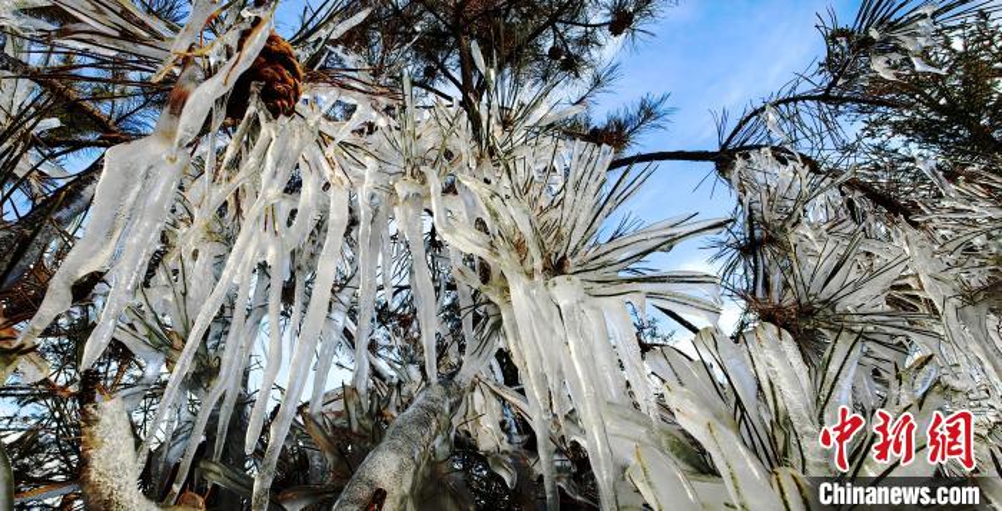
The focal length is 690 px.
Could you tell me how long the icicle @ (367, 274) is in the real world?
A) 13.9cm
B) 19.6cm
A) 13.9cm
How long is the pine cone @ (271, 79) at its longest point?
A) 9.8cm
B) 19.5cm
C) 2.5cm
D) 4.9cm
D) 4.9cm
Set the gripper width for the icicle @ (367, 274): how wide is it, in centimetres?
1.0cm
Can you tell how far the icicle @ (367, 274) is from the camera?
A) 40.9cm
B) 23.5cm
A) 40.9cm
